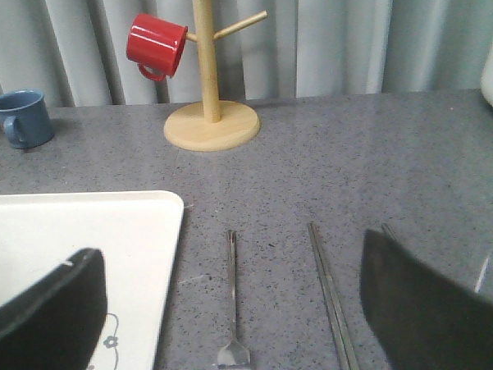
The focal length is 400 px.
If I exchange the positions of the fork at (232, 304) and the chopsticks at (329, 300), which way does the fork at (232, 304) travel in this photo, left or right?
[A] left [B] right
[B]
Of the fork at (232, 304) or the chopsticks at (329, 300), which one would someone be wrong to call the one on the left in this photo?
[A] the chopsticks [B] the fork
[A]
